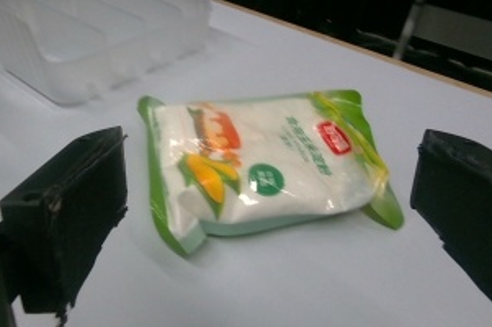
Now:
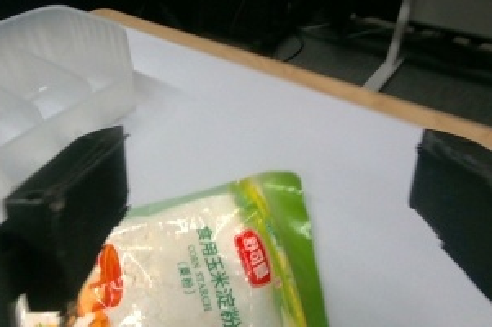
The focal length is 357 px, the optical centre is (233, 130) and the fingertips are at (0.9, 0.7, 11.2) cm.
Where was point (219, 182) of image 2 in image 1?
[296, 91]
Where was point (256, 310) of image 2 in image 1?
[342, 167]
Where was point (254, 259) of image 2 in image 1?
[334, 139]
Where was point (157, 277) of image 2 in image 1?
[264, 137]
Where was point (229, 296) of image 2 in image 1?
[320, 157]
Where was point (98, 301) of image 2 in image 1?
[225, 144]
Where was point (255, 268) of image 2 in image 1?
[336, 145]
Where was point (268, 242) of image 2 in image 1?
[346, 129]
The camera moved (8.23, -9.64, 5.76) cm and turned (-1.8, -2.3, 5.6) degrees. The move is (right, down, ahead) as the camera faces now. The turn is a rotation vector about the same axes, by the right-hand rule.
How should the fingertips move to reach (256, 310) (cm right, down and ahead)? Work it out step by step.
Match in image 1: (342, 167)
Lens distortion: small
Corrected for the turn = (342, 167) rotated by (1.8, 2.3, -5.6) degrees = (360, 145)
Parallax in y = 145 - 310 = -165 px
Pixels from centre = 145 - 130 = 15 px
Depth = (focal length * move down - pixels from centre * move ahead) / parallax = (357 * (-9.64) - 15 * 5.76) / (-165) = (-3441.48 - 86.4) / (-165) = -3527.88 / (-165) = 21.4 cm
Right of the camera = (x - centre x) * depth / focal length = (256 - 233) * 21.4 / 357 = 1.4 cm
Down from the camera = (y - centre y) * depth / focal length = (310 - 130) * 21.4 / 357 = 10.8 cm
Offset = (right, down, depth) - fingertips = (1.4, 10.8, 21.4) - (0.9, 0.7, 11.2) = (0.5, 10.1, 10.2) cm
If I closed now, would that point be between the fingertips? no
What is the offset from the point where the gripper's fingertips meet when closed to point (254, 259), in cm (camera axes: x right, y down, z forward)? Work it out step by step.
Match in image 1: (334, 139)
Lens distortion: small
Corrected for the turn = (334, 139) rotated by (1.8, 2.3, -5.6) degrees = (350, 117)
Parallax in y = 117 - 259 = -142 px
Pixels from centre = 117 - 130 = -13 px
Depth = (focal length * move down - pixels from centre * move ahead) / parallax = (357 * (-9.64) - (-13) * 5.76) / (-142) = (-3441.48 - (-74.88)) / (-142) = -3366.6 / (-142) = 23.7 cm
Right of the camera = (x - centre x) * depth / focal length = (254 - 233) * 23.7 / 357 = 1.4 cm
Down from the camera = (y - centre y) * depth / focal length = (259 - 130) * 23.7 / 357 = 8.6 cm
Offset = (right, down, depth) - fingertips = (1.4, 8.6, 23.7) - (0.9, 0.7, 11.2) = (0.5, 7.9, 12.5) cm
If I closed now, would that point be between the fingertips? no
